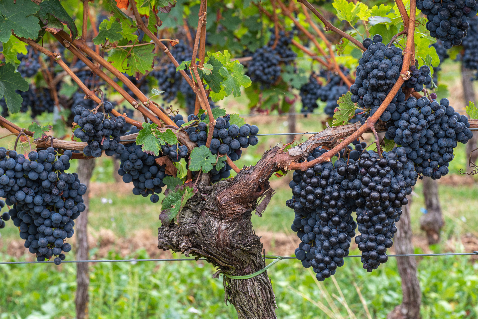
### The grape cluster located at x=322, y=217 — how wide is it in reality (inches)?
3.1 in

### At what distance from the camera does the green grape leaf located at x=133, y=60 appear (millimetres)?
880 mm

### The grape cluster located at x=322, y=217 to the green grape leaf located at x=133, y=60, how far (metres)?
0.386 m

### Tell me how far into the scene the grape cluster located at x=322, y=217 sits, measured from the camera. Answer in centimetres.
75.1 cm

